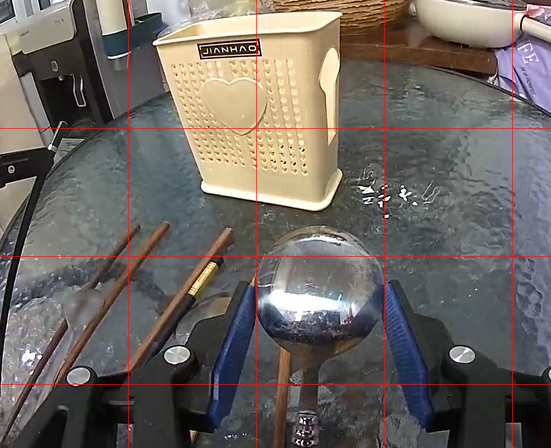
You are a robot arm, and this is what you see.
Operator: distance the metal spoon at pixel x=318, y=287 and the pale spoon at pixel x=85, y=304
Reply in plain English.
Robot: The actual distance between the metal spoon at pixel x=318, y=287 and the pale spoon at pixel x=85, y=304 is close to 22.1 cm.
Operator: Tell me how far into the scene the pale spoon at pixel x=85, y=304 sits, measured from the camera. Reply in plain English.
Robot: Measured from the camera, the pale spoon at pixel x=85, y=304 is 24.5 cm away.
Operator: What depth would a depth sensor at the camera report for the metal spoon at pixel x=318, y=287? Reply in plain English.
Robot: The metal spoon at pixel x=318, y=287 is at a depth of 11.0 cm.
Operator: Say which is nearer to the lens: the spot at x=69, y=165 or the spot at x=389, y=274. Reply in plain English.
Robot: Between the spot at x=69, y=165 and the spot at x=389, y=274, the one that comes first in depth is the spot at x=389, y=274.
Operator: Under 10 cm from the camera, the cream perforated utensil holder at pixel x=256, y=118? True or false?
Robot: false
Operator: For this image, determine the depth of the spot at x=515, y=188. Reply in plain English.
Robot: In this image, the depth of the spot at x=515, y=188 is roughly 27.8 cm.
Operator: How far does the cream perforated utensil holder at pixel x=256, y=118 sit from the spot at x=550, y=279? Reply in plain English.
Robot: The real-world distance between the spot at x=550, y=279 and the cream perforated utensil holder at pixel x=256, y=118 is approximately 26.1 cm.
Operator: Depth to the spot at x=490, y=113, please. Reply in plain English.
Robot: From the lens, the spot at x=490, y=113 is about 39.1 cm away.
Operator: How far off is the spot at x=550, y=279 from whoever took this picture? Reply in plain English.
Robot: The spot at x=550, y=279 lies at roughly 19.9 cm from the camera.
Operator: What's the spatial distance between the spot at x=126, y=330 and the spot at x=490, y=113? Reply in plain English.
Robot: The Euclidean distance from the spot at x=126, y=330 to the spot at x=490, y=113 measures 49.2 cm.
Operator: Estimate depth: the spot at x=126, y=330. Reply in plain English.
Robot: Relative to the camera, the spot at x=126, y=330 sits at a depth of 23.3 cm.
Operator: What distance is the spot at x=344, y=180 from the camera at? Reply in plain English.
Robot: The estimated depth of the spot at x=344, y=180 from the camera is 32.4 cm.
